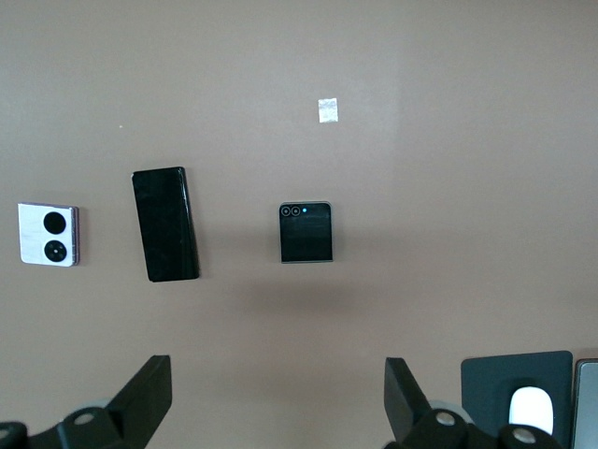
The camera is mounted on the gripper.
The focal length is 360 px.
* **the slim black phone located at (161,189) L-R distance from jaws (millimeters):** left by 182
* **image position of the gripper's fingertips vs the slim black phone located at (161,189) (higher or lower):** lower
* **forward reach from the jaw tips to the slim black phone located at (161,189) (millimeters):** 337
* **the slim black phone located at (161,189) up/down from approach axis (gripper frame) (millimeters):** up by 86
